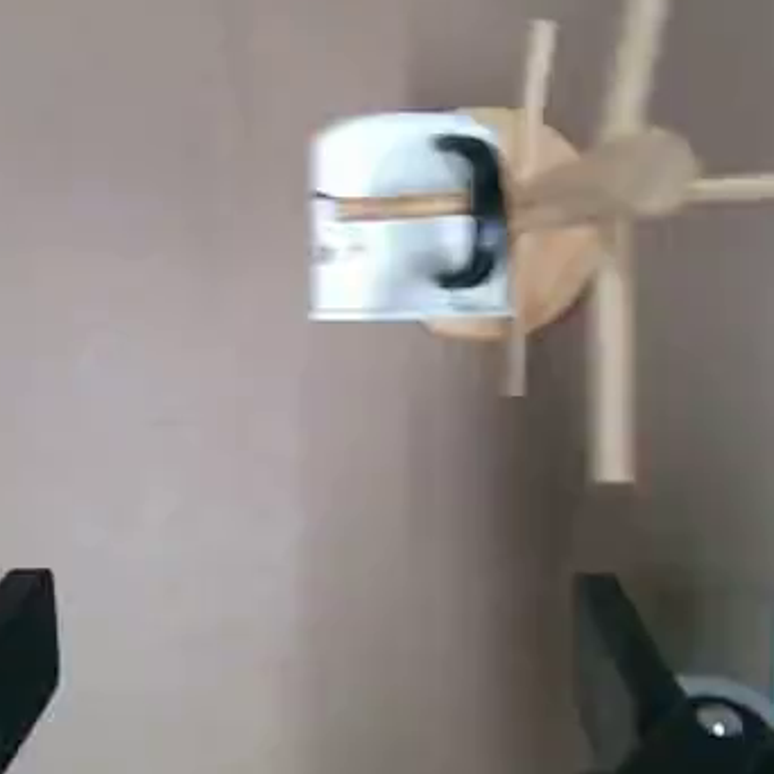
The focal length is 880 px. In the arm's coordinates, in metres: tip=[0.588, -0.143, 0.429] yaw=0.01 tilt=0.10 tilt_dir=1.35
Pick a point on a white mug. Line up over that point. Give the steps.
White mug: pixel (376, 274)
Spot straight below the gripper: (349, 360)
Error right in the image ≈ 0.014 m
Error up in the image ≈ 0.056 m
Image right, in the arm's axes = (cos(yaw), sin(yaw)) = (cos(0.01), sin(0.01)) = (1.000, 0.010)
Image up, in the arm's axes = (-sin(yaw), cos(yaw)) = (-0.010, 1.000)
Move = error right × image right + error up × image up = 0.014 × (1.000, 0.010) + 0.056 × (-0.010, 1.000) = (0.013, 0.056) m
Target = tip + move = (0.588, -0.143) + (0.013, 0.056) = (0.601, -0.087) m
Length of the move = √(0.013² + 0.056²) = 0.057 m
Lined up already (within 0.02 m)? 0.057 ≥ 0.02, so no
